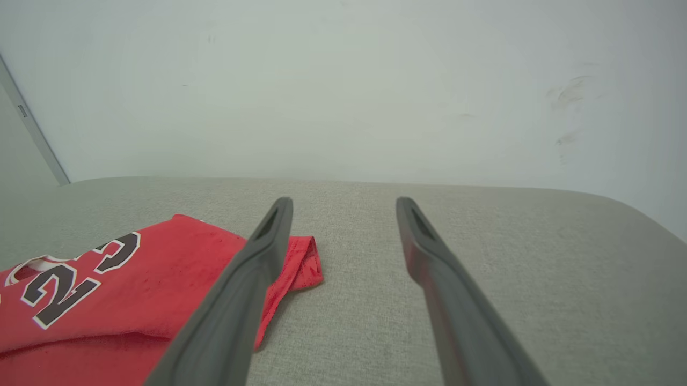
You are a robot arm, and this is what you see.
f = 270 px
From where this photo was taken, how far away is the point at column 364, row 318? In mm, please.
217 mm
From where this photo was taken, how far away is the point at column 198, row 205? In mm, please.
397 mm
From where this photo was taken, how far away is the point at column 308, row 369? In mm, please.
185 mm
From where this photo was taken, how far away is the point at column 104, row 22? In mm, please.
596 mm
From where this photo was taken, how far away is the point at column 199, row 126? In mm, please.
681 mm
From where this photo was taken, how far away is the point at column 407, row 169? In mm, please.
632 mm
